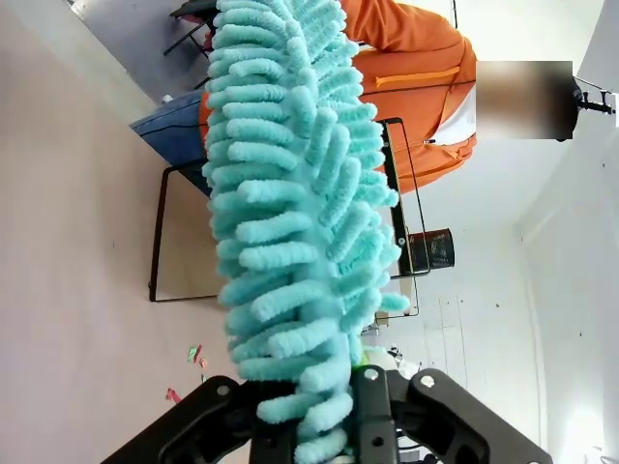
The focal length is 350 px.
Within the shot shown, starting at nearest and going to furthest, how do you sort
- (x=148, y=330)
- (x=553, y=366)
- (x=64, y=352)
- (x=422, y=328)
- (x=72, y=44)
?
(x=64, y=352)
(x=148, y=330)
(x=72, y=44)
(x=553, y=366)
(x=422, y=328)

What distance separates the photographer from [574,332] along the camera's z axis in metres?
2.584

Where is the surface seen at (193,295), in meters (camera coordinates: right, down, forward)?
(-0.197, 0.074, 0.537)

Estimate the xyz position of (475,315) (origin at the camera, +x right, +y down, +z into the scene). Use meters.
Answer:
(1.805, 0.748, 3.643)

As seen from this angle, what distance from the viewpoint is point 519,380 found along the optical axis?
3.189 m

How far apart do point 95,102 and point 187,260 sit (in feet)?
0.921

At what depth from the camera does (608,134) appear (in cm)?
197.1

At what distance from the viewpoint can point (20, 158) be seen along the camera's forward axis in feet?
0.821

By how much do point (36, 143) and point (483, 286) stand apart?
4149mm

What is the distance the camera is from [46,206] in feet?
0.931

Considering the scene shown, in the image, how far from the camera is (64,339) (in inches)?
11.01

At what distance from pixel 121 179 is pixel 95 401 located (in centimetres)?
28.1

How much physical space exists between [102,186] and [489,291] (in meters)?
4.051

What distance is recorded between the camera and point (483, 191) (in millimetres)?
3286

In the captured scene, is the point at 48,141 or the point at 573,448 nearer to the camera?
the point at 48,141

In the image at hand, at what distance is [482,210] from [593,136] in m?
1.557

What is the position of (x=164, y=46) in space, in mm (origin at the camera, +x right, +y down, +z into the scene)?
(-1008, -1350, 1903)

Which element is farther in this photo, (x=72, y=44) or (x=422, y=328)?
(x=422, y=328)

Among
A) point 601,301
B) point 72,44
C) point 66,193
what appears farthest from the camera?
point 601,301

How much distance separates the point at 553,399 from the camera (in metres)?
2.779

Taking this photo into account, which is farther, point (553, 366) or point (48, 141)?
point (553, 366)

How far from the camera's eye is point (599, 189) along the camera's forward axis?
7.290ft

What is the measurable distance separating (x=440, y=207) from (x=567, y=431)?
2.721 metres
